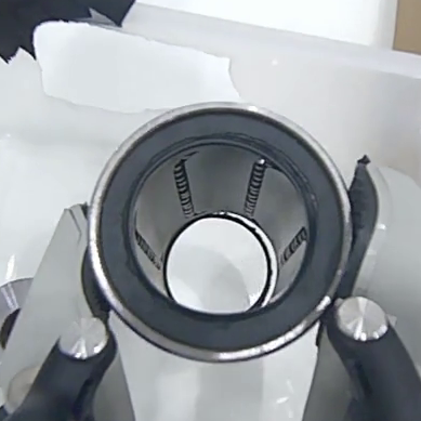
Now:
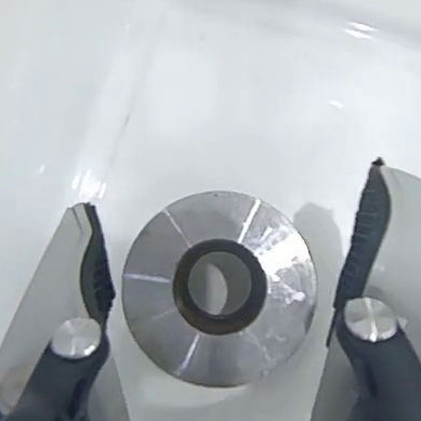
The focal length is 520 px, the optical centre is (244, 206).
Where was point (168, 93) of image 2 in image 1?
[17, 214]
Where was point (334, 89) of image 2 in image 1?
hidden
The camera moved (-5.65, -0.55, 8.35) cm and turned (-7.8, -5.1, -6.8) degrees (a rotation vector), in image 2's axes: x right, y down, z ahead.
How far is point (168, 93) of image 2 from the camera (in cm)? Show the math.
In image 1: (17, 214)
Lens distortion: small
With the camera's turn undone = (17, 214) rotated by (7.8, 5.1, 6.8) degrees = (73, 120)
Parallax in x = 73 − 168 = -95 px
Pixels from centre = 73 − 244 = -171 px
Depth = (focal length × move right − pixels from centre × move ahead) / parallax = (520 × (-5.65) − (-171) × 8.35) / (-95) = (-2938 − (-1427.85)) / (-95) = -1510.15 / (-95) = 15.9 cm
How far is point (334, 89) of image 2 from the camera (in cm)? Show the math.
In image 1: hidden, so can't triangulate
Estimated depth ≈ 15.8 cm
